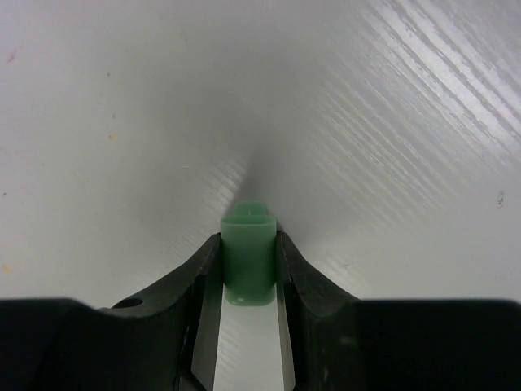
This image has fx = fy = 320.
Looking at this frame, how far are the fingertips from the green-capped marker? About 0.7 inches.
